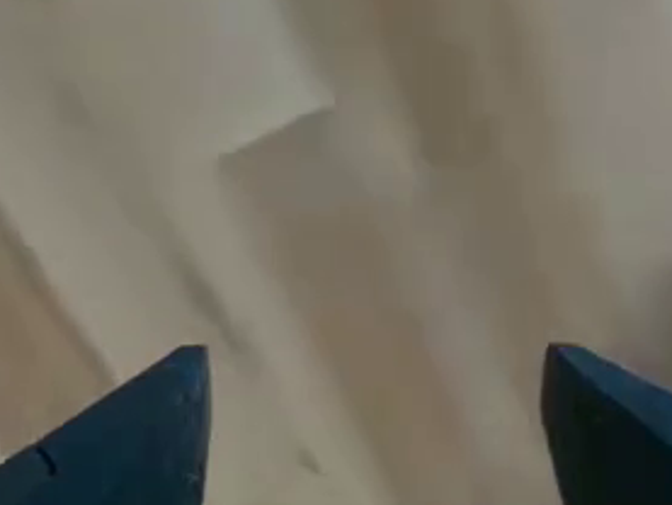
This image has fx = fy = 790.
What's the camera's distance to the surface at (166, 132)? (Unit: centimeters)
Maybe 20.0 centimeters.
What's the distance to the surface at (78, 428) from the camera position? (Unit: centimeters)
It's roughly 7.7 centimeters from the lens.
How far away does the surface at (377, 20) sit from the point where this was shot? (Unit: centimeters)
The depth is 19.3 centimeters.
